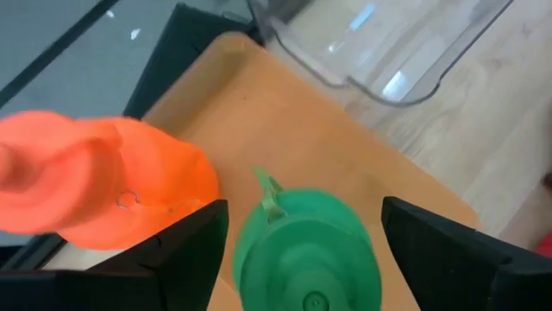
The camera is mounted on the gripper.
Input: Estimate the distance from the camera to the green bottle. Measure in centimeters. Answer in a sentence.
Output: That's 9.5 centimetres.
